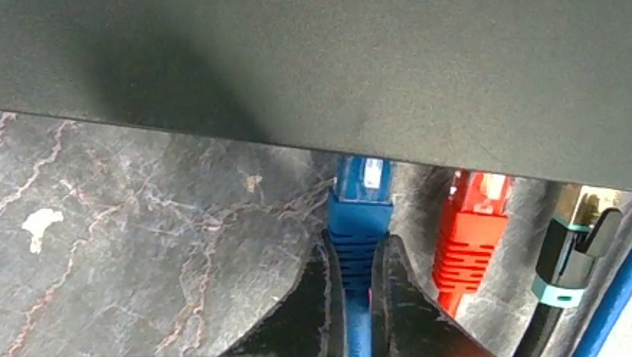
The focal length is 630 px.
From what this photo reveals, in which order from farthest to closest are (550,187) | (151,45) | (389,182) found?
(550,187) → (389,182) → (151,45)

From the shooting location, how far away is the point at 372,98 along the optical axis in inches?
4.63

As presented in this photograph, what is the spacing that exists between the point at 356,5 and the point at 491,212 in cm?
6.0

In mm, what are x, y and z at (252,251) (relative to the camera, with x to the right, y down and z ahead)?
(-15, 17, 151)

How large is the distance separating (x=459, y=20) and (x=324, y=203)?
5.5 centimetres

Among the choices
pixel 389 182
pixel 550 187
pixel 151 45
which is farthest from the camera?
pixel 550 187

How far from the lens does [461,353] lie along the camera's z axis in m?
0.078

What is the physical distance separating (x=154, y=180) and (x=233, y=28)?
0.046 metres

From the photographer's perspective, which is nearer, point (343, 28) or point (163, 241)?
point (343, 28)

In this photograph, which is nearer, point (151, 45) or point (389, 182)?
point (151, 45)

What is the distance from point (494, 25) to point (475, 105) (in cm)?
1.6

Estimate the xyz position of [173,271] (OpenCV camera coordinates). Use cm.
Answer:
(-3.3, 2.2, 14.9)

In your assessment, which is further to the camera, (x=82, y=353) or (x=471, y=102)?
(x=82, y=353)

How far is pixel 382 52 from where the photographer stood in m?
0.116

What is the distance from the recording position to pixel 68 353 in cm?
15.1

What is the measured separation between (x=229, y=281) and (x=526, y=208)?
0.078 meters

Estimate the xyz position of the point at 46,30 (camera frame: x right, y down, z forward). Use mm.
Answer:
(-44, -24, 107)

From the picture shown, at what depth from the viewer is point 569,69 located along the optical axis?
0.122 meters

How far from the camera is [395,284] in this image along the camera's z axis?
10.6 centimetres

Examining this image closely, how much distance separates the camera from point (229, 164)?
0.472 feet

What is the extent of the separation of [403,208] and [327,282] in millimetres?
50

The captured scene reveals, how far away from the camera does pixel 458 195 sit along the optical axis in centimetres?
14.2

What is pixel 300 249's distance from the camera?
153 millimetres
